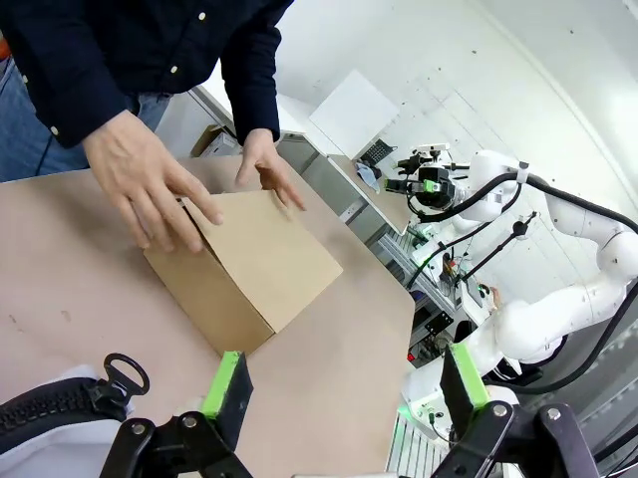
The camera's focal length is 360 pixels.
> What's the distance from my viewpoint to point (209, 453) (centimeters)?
about 8.2 cm
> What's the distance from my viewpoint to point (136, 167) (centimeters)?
about 32.2 cm
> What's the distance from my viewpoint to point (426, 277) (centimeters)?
about 178.9 cm
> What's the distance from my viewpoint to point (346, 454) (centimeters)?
about 41.9 cm
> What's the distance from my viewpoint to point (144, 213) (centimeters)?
about 33.5 cm
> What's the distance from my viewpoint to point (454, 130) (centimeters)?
about 302.0 cm
